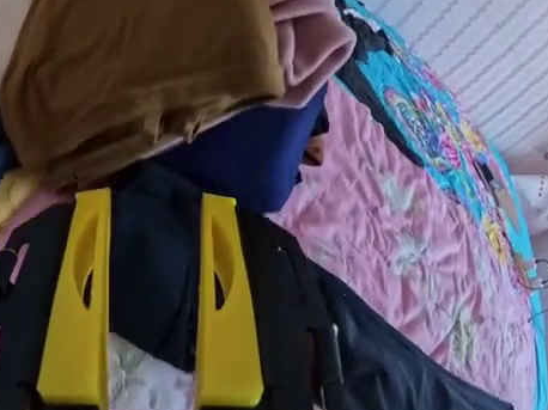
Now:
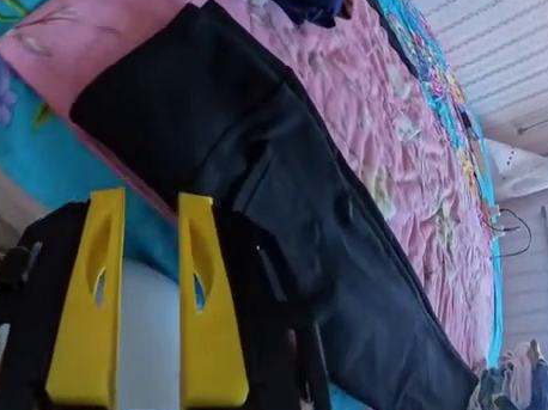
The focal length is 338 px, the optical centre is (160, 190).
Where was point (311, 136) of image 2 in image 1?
hidden
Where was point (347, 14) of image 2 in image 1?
[316, 162]
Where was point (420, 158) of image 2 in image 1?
[428, 277]
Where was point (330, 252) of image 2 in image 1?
out of view
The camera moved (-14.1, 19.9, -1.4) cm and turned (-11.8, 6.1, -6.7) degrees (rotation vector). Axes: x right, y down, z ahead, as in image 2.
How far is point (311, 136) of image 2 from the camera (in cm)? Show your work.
Match in image 1: hidden, so can't triangulate
Depth: about 35.2 cm
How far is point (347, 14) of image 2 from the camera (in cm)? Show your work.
Match in image 1: (316, 162)
Lens distortion: too large to triangulate
Depth: about 50.8 cm
